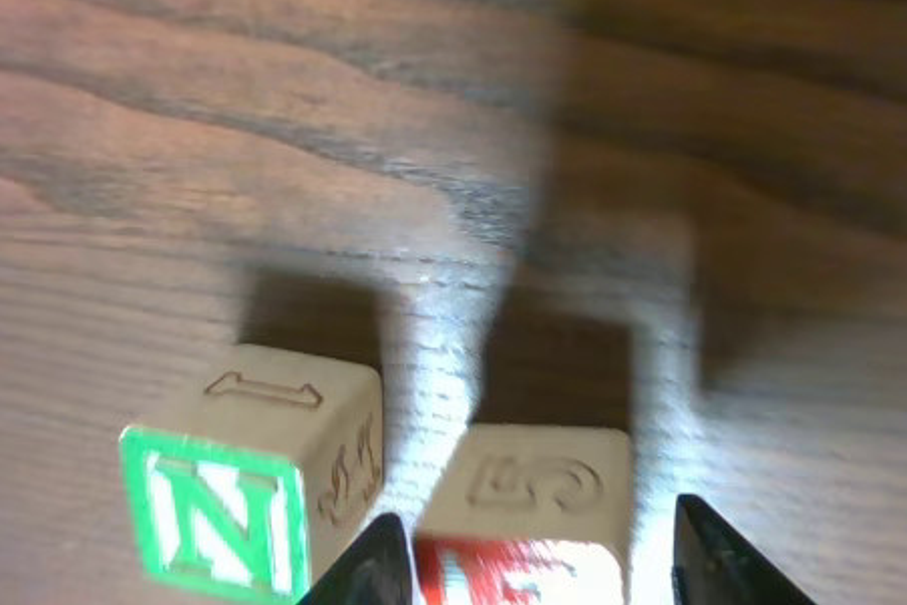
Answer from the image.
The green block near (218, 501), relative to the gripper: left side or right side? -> left
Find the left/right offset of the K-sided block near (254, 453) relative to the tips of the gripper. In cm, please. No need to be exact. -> 4 cm to the left
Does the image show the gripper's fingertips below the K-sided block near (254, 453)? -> yes
